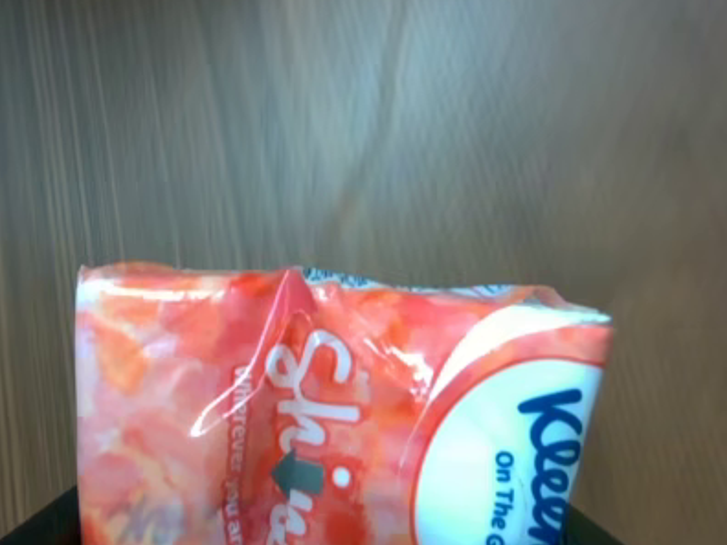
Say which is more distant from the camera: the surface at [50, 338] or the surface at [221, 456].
The surface at [50, 338]
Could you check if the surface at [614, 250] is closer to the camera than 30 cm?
Yep
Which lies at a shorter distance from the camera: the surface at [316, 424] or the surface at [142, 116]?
The surface at [316, 424]
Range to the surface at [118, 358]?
Around 7 cm
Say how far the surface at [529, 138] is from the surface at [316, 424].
Around 11 cm
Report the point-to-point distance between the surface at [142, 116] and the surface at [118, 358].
Around 10 cm
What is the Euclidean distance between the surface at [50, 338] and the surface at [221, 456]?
Around 10 cm
